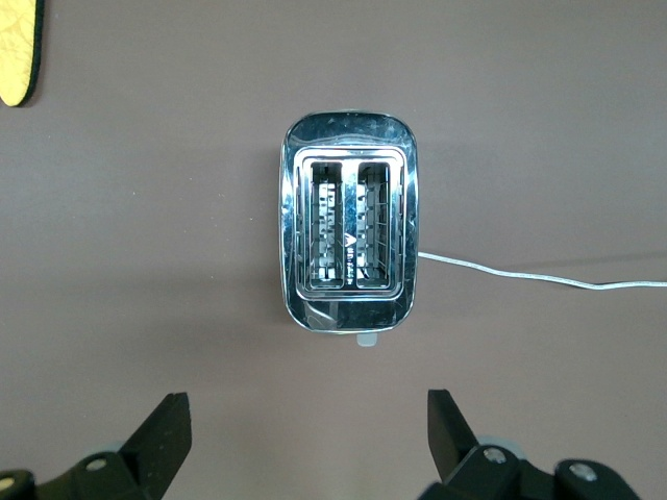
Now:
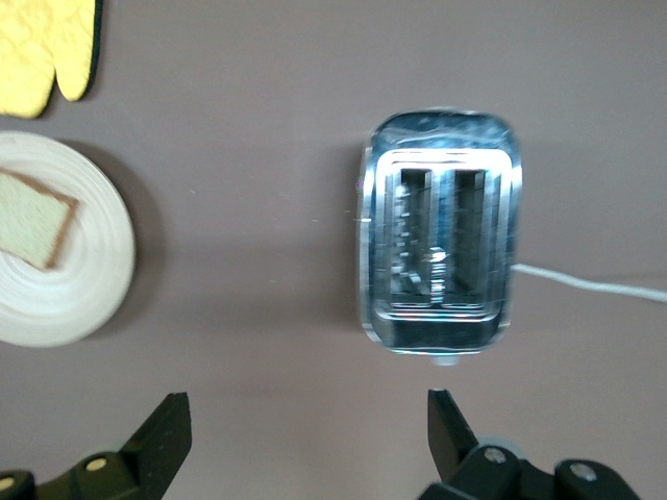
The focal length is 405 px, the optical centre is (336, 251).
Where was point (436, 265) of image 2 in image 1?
[347, 249]
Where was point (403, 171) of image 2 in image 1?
[315, 165]
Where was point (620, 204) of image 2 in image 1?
[526, 199]
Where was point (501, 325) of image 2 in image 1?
[411, 304]
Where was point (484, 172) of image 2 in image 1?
[387, 167]
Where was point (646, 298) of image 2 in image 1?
[554, 283]
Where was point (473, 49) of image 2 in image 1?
[391, 62]
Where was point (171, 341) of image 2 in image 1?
[115, 338]
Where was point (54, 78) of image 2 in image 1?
out of view
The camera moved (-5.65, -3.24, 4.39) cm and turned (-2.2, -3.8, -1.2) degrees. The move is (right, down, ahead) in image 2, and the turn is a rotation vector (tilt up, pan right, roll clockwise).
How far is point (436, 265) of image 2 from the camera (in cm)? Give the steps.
Match in image 1: (347, 249)
Lens distortion: small
With the camera's turn undone = (347, 249) rotated by (2.2, 3.8, 1.2) degrees = (374, 234)
Shift in x = 374 - 436 = -62 px
Pixels from centre = 374 - 336 = 38 px
Depth = (focal length * move right - pixels from centre * move ahead) / shift = (405 * (-5.65) - 38 * 4.39) / (-62) = (-2288.25 - 166.82) / (-62) = -2455.07 / (-62) = 39.6 cm
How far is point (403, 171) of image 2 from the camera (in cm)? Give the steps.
Match in image 1: (315, 165)
Lens distortion: small
With the camera's turn undone = (315, 165) rotated by (2.2, 3.8, 1.2) degrees = (344, 149)
Shift in x = 344 - 403 = -59 px
Pixels from centre = 344 - 336 = 8 px
Depth = (focal length * move right - pixels from centre * move ahead) / shift = (405 * (-5.65) - 8 * 4.39) / (-59) = (-2288.25 - 35.12) / (-59) = -2323.37 / (-59) = 39.4 cm
